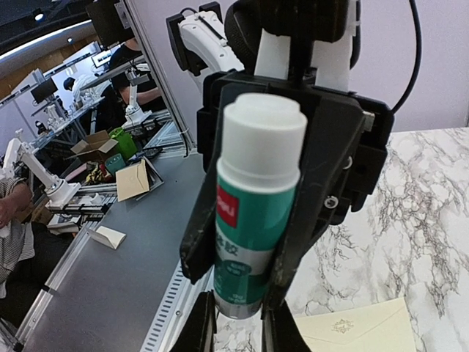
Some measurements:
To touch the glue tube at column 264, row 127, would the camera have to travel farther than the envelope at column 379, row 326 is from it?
No.
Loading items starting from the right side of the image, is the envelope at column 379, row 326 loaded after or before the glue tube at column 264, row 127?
Before.
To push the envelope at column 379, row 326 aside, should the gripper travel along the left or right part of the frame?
Right.
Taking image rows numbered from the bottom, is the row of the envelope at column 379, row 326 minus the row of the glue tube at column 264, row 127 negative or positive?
Negative.
